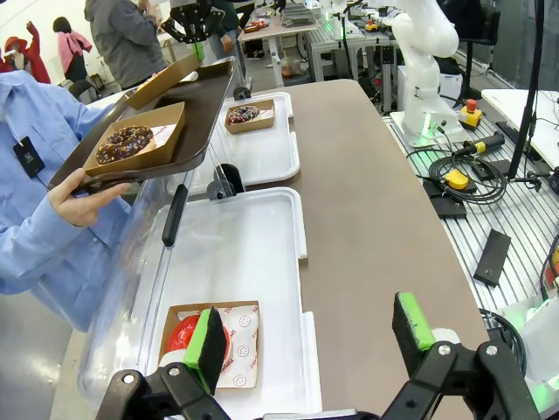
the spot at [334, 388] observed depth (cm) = 36.1
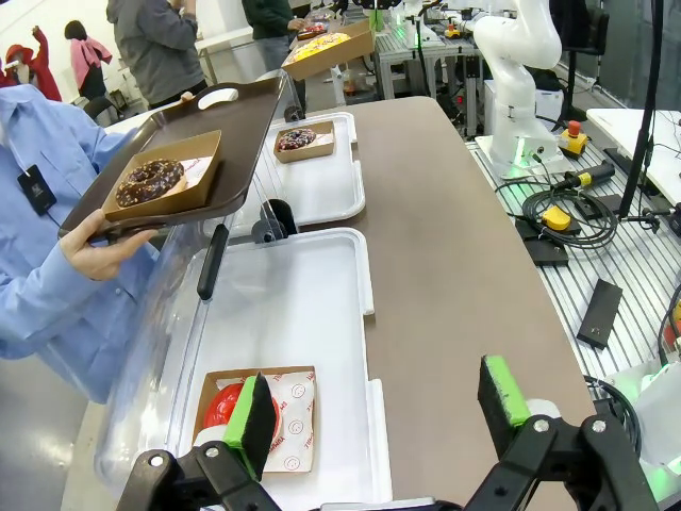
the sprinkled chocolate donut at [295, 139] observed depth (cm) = 86.0
